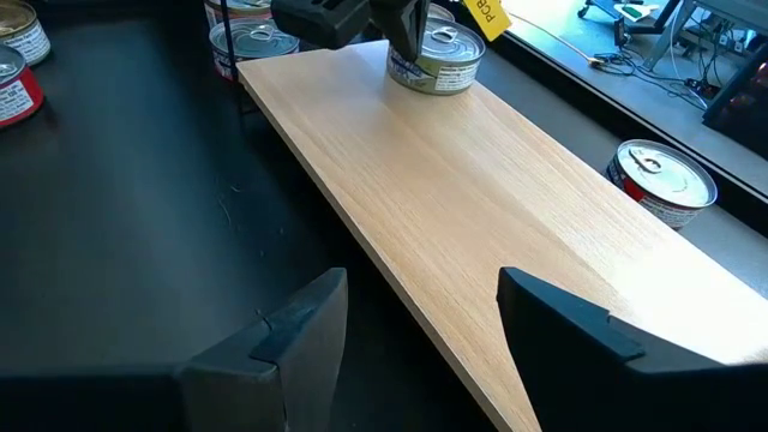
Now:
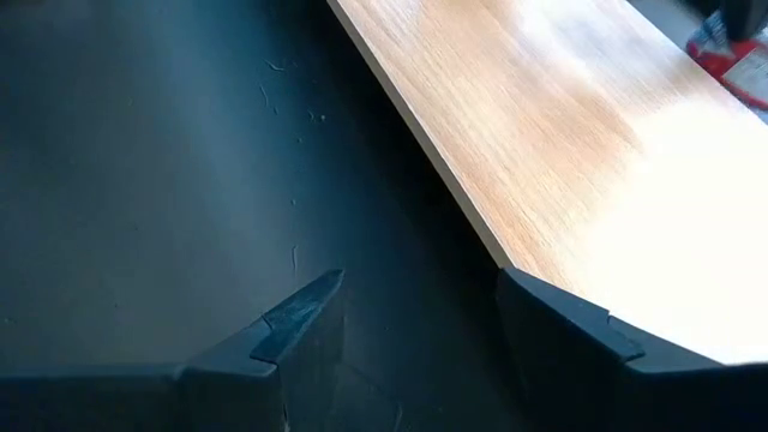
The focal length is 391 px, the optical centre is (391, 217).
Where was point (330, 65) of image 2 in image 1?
[284, 183]
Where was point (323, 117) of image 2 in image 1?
[280, 230]
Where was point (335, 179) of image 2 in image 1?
[293, 287]
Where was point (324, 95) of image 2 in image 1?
[280, 210]
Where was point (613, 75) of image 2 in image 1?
[521, 178]
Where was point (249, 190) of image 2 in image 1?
[213, 305]
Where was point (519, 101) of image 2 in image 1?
[446, 207]
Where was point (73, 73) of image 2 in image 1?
[42, 209]
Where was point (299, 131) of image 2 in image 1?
[258, 245]
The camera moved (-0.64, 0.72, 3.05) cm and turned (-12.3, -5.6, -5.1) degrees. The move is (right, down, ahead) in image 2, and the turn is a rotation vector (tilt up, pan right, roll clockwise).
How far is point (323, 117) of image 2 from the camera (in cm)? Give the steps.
Match in image 1: (280, 230)
Lens distortion: small
With the camera's turn undone = (280, 230) rotated by (12.3, 5.6, 5.1) degrees = (322, 138)
Disparity in y = 138 - 117 = 21 px
Pixels from centre = 138 - 217 = -79 px
Depth = (focal length * move down - pixels from centre * move ahead) / disparity = (391 * 0.72 - (-79) * 3.05) / 21 = (281.52 - (-240.95)) / 21 = 522.47 / 21 = 24.9 cm
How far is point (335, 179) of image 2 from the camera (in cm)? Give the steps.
Match in image 1: (293, 287)
Lens distortion: small
With the camera's turn undone = (293, 287) rotated by (12.3, 5.6, 5.1) degrees = (332, 195)
Disparity in y = 195 - 179 = 16 px
Pixels from centre = 195 - 217 = -22 px
Depth = (focal length * move down - pixels from centre * move ahead) / disparity = (391 * 0.72 - (-22) * 3.05) / 16 = (281.52 - (-67.1)) / 16 = 348.62 / 16 = 21.8 cm
